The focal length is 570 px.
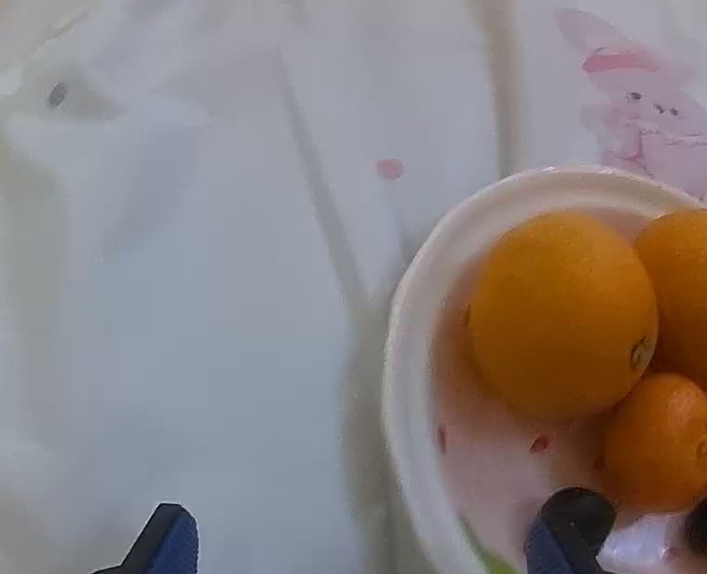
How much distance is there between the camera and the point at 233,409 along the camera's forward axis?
0.16 meters

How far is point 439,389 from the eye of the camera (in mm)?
168

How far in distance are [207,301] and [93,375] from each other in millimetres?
41

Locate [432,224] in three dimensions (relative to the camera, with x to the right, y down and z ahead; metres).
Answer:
(0.029, -0.023, 0.207)

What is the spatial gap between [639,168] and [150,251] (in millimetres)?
210

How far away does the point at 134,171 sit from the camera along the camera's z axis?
18.6 cm

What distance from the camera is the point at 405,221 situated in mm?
206

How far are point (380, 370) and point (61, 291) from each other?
102 millimetres

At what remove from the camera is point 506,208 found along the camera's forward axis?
198mm

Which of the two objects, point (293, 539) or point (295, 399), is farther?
point (295, 399)

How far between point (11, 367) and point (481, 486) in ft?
0.48

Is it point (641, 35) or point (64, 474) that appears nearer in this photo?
point (64, 474)

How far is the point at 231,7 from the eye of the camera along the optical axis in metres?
0.25

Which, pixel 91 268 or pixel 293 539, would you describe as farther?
pixel 91 268

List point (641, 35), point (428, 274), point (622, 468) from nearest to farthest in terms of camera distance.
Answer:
1. point (622, 468)
2. point (428, 274)
3. point (641, 35)

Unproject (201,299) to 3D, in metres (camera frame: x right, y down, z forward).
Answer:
(-0.046, 0.003, 0.172)

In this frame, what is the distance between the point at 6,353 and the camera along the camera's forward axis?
15.2 cm

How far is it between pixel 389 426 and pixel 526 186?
10.5cm

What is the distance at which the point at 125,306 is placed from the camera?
6.44 inches

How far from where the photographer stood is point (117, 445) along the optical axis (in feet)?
0.47

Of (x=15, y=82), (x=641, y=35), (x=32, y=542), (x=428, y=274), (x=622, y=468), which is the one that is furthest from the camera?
(x=641, y=35)

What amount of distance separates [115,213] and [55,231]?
21 mm

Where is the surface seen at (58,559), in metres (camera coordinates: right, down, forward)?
(-0.080, 0.070, 0.126)
